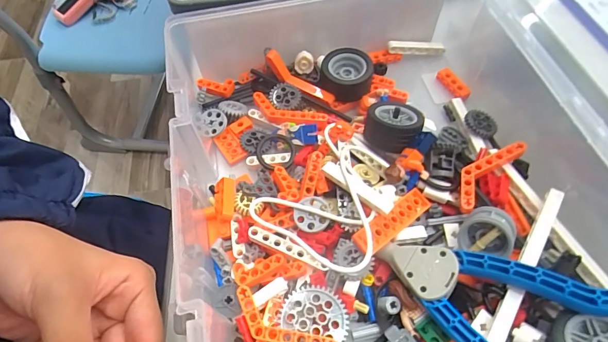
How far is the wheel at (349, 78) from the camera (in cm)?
29.9
